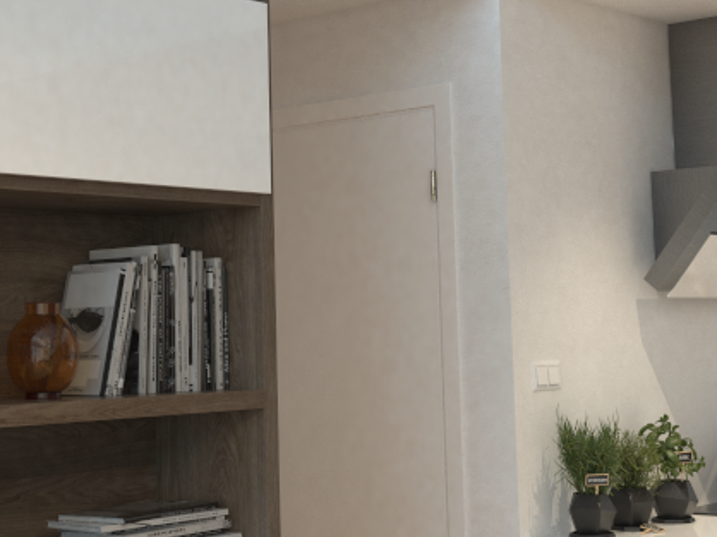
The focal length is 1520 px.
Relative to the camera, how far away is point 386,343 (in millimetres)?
4482

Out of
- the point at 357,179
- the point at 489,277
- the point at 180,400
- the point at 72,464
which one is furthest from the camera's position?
the point at 357,179

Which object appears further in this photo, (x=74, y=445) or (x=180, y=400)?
(x=74, y=445)

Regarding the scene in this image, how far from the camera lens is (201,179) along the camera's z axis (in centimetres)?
284

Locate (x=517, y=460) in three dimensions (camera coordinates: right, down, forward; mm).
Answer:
(428, 517, 4189)

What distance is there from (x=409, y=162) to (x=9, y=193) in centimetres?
200

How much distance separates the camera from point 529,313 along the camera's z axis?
4.27 m

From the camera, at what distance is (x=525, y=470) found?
4217 mm

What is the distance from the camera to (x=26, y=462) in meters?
2.91

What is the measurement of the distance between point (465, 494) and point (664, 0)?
1.60 meters

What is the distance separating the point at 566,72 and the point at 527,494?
123 cm

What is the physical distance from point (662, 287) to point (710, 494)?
783mm

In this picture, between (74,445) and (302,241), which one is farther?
(302,241)

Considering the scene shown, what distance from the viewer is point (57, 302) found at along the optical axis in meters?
2.72

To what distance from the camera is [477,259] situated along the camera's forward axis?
4.28 meters

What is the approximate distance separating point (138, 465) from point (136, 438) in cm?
6

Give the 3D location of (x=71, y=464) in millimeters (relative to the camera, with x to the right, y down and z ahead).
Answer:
(-564, 382, 2996)

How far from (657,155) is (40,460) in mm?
2598

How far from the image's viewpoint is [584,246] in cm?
451

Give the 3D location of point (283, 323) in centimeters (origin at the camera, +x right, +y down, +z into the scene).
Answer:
(-23, 17, 475)

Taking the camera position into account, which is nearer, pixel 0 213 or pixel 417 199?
pixel 0 213

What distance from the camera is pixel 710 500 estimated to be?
5.01 metres

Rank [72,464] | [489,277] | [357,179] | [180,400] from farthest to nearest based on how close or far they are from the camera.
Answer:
1. [357,179]
2. [489,277]
3. [72,464]
4. [180,400]
